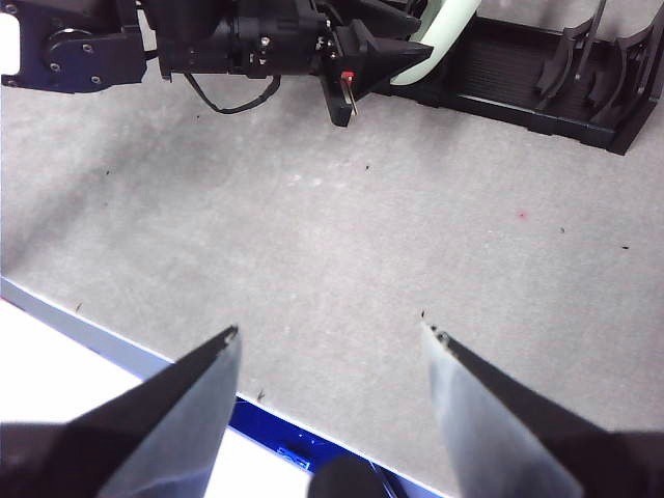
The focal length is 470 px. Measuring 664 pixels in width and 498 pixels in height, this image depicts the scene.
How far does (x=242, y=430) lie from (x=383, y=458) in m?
0.126

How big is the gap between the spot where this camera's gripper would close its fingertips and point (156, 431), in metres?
0.055

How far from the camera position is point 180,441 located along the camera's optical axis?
0.291 ft

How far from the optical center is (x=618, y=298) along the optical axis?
0.401 metres

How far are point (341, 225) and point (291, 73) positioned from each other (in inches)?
6.47

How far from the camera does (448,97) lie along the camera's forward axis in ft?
1.589

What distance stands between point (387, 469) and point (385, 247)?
19.4 cm

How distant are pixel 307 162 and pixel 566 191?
10.19 inches

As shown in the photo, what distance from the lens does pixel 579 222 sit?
0.430 metres

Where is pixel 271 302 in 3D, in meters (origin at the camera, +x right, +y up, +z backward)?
(-0.067, -0.053, -0.451)

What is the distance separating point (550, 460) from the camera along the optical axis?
73 mm

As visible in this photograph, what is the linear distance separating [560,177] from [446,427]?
39.9cm

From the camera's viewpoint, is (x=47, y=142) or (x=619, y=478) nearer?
(x=619, y=478)

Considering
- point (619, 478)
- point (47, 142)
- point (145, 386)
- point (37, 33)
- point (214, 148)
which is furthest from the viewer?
point (47, 142)

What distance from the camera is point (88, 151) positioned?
55.6cm

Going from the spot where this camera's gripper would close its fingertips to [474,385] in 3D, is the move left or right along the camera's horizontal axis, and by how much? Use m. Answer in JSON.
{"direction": "right", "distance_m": 0.027}

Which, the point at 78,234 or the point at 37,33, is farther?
the point at 78,234

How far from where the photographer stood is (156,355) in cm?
45.1

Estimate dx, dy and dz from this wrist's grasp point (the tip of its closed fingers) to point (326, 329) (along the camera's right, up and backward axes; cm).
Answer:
(-1.4, -4.6, -30.9)

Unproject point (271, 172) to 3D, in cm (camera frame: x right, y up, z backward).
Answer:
(-7.5, 8.1, -50.5)

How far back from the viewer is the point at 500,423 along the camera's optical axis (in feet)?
0.290

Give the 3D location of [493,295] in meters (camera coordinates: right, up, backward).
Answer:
(0.137, -0.043, -0.419)

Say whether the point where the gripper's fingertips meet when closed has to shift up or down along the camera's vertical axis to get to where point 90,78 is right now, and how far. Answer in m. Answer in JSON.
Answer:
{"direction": "up", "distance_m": 0.145}

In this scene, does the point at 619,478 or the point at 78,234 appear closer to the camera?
the point at 619,478

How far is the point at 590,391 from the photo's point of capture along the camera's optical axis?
378 mm

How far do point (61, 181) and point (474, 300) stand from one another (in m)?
0.478

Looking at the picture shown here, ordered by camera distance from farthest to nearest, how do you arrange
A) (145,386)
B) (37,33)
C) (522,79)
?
(522,79), (37,33), (145,386)
